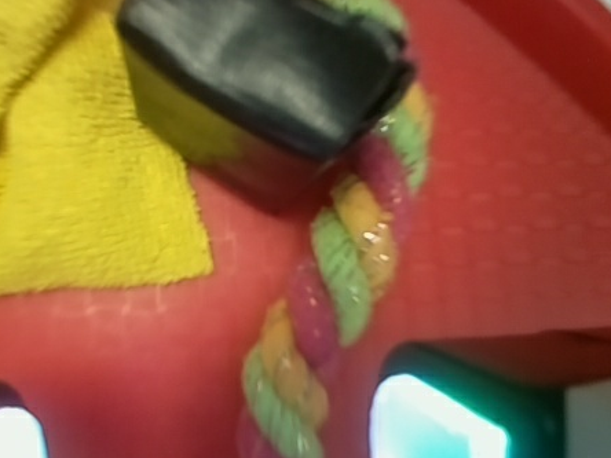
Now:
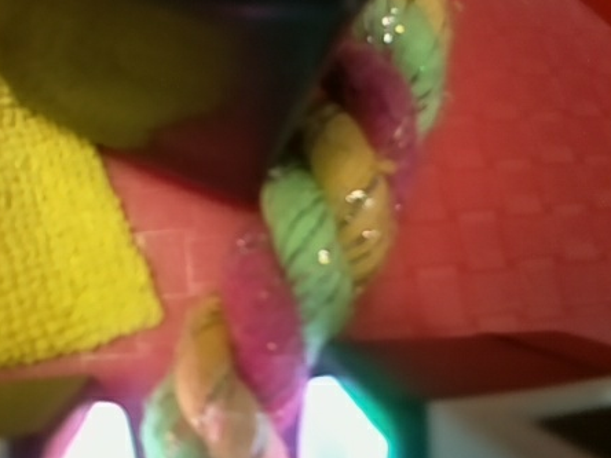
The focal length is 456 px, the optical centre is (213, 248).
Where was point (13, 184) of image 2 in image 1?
[128, 173]
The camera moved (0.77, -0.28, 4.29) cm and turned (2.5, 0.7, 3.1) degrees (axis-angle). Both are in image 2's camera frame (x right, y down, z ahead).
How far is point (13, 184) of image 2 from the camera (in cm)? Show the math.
Match in image 1: (128, 173)
Lens distortion: small
Corrected for the turn = (128, 173) rotated by (-2.5, -0.7, -3.1) degrees = (119, 198)
Shift in x = 119 - 13 = 106 px
Pixels from centre = 119 - 213 = -94 px
Depth = (focal length × move right - pixels from centre × move ahead) / shift = (456 × 0.77 - (-94) × 4.29) / 106 = (351.12 - (-403.26)) / 106 = 754.38 / 106 = 7.1 cm
